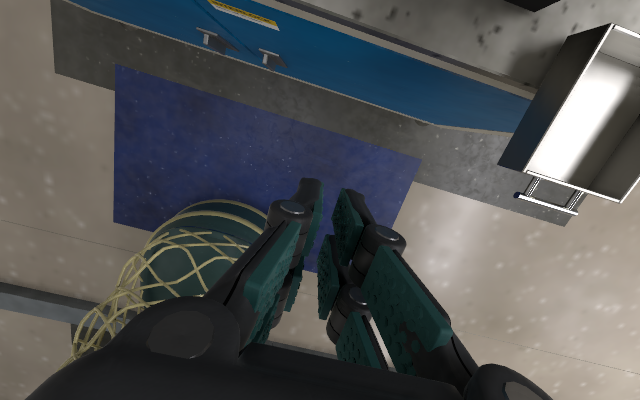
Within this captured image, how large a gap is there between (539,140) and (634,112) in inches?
3.78

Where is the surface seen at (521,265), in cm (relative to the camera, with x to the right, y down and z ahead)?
(91.7, 29.8, 110.8)

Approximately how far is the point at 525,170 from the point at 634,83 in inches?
4.31

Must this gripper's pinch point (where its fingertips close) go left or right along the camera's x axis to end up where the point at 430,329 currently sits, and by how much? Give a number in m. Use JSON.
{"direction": "right", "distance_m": 0.025}

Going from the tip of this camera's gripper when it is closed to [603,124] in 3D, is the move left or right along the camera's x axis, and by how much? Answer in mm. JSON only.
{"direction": "right", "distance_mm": 229}

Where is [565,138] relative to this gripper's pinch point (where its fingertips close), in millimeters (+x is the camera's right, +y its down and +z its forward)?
(202, -71, 73)

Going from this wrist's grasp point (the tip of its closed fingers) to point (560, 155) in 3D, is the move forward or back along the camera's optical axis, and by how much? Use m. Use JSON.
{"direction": "forward", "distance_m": 0.078}

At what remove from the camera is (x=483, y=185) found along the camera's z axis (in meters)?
0.98

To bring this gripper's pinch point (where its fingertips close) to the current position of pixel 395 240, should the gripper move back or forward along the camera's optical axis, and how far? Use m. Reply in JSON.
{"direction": "back", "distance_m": 0.041}

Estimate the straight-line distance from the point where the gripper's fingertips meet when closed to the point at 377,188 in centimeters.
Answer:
88.5

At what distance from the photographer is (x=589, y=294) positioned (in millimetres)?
1164

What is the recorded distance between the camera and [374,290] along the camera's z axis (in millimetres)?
80

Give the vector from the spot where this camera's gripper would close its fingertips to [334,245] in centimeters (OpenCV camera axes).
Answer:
(0.8, 0.5, 0.6)

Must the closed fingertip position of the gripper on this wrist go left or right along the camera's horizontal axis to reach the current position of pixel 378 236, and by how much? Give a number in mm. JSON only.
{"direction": "right", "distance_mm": 21}

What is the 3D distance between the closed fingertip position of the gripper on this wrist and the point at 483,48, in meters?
0.19

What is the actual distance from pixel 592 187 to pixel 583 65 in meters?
0.11

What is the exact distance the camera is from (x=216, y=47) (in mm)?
454

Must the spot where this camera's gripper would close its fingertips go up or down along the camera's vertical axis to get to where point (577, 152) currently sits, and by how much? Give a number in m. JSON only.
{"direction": "up", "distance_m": 0.060}

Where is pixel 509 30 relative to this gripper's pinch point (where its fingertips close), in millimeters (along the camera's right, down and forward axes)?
(139, -144, 51)

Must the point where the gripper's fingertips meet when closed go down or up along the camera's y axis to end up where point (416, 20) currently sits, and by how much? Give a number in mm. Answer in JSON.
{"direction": "up", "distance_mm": 150}
